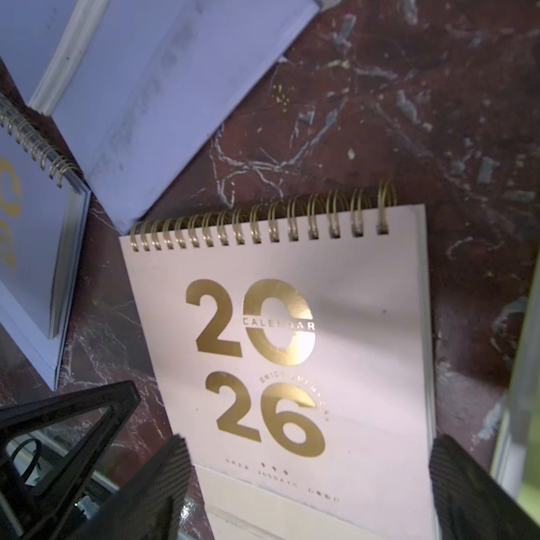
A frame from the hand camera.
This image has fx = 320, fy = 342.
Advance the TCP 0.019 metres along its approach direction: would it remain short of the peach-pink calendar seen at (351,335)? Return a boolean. true
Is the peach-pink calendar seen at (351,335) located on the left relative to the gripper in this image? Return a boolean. false
